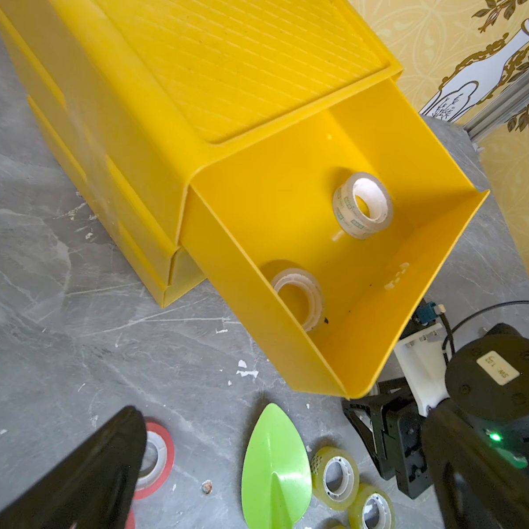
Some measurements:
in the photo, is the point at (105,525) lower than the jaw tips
Yep
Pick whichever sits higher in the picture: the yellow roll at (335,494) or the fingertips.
The fingertips
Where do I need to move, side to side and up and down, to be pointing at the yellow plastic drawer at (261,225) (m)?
left: 0.012, up: 0.015
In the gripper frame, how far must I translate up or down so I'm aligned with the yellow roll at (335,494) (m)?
down: 0.242
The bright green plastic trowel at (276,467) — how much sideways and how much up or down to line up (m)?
left: 0.003, down: 0.215
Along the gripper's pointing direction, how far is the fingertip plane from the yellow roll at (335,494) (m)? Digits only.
0.099
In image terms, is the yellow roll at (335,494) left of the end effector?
Nope
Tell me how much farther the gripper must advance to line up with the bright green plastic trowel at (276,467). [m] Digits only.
0.109
